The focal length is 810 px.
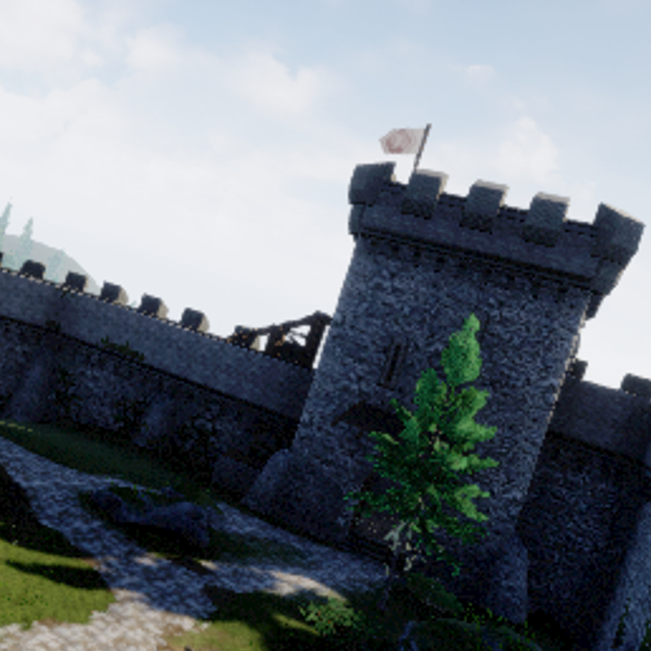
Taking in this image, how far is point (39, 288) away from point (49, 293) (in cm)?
69

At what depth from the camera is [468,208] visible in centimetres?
3714

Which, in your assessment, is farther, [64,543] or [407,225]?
[407,225]

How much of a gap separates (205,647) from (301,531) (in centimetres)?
1631

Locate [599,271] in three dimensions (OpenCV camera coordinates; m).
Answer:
(10.51, -2.24, 36.15)

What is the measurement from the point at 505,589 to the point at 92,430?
2186 centimetres

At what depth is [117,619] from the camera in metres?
20.9

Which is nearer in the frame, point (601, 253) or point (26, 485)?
point (26, 485)

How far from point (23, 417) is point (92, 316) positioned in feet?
23.5

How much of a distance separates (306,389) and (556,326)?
12129 millimetres

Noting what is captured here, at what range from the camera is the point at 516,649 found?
2096 cm

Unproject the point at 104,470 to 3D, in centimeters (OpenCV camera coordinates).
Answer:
(-973, 641, 3442)

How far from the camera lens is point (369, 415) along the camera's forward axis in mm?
38098

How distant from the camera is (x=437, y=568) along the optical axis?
3710cm

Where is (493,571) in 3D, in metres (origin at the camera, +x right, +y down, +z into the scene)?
(6.48, 10.19, 36.48)

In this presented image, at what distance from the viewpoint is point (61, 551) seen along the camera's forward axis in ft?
78.1

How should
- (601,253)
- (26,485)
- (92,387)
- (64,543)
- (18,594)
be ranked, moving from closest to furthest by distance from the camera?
(18,594) → (64,543) → (26,485) → (601,253) → (92,387)

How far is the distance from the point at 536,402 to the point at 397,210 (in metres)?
10.1

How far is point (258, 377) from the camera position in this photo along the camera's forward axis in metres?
43.0

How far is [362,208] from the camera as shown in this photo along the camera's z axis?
38605 millimetres

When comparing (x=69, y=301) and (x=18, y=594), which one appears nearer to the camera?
(x=18, y=594)

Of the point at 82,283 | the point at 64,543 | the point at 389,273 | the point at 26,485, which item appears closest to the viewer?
the point at 64,543

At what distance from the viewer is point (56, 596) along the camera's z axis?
68.2 ft
